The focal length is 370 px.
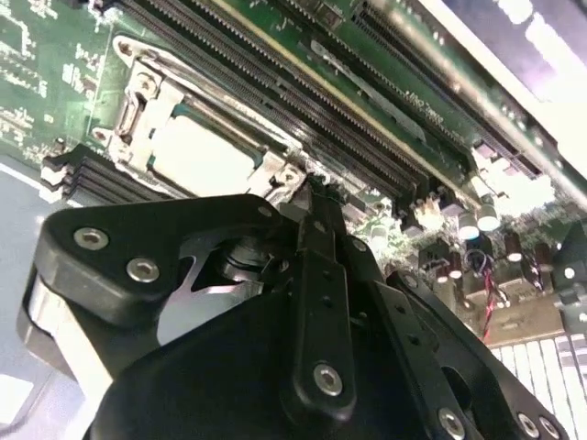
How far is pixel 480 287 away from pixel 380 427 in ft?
0.47

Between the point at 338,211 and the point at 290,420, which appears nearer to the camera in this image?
the point at 290,420

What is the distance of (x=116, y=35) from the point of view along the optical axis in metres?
0.13

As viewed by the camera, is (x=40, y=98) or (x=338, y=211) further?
(x=40, y=98)

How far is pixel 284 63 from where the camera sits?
126mm

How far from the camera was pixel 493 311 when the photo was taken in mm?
188

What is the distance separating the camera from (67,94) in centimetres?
16.2

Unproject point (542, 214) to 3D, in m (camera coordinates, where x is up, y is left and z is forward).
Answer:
(0.002, -0.108, 0.155)

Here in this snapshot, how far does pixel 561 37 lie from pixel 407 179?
108 mm

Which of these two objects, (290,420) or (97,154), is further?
(97,154)

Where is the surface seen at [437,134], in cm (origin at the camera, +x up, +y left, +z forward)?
(3.2, -5.5, 13.7)

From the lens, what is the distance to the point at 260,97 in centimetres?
13.9

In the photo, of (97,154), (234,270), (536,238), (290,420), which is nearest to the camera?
(290,420)

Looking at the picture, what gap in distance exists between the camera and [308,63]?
0.09 meters

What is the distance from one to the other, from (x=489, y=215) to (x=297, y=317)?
0.382 feet

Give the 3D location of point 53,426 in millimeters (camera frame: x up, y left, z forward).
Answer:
(-98, 112, 169)

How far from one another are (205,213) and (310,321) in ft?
0.14

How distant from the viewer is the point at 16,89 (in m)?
0.17

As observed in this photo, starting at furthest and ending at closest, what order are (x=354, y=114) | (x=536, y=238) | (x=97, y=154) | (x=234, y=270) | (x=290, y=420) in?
(x=97, y=154) → (x=536, y=238) → (x=354, y=114) → (x=234, y=270) → (x=290, y=420)

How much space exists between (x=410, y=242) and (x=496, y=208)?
0.04 metres

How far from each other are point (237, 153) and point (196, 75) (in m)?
0.04

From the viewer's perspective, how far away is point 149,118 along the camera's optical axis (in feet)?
0.50

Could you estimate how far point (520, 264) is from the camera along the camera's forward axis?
16.9cm
